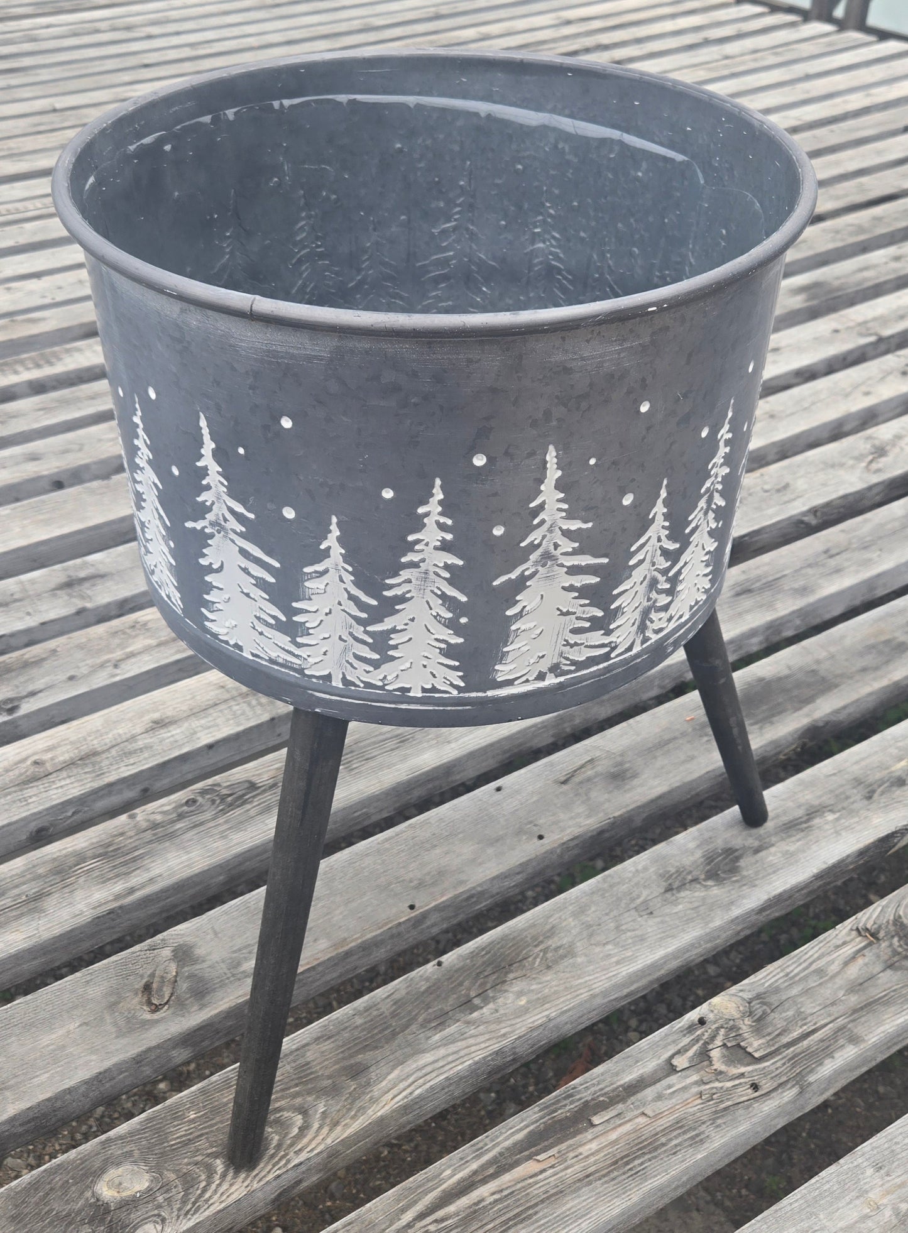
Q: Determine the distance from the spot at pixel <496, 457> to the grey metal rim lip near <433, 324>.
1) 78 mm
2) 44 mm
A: 1) 78 mm
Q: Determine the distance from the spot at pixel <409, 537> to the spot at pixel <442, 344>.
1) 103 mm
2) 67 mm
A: 1) 103 mm
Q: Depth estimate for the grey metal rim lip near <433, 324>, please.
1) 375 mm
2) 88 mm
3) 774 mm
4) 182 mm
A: 3) 774 mm
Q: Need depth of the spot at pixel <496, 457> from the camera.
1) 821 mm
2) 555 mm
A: 1) 821 mm
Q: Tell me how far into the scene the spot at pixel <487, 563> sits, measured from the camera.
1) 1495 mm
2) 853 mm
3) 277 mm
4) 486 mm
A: 2) 853 mm
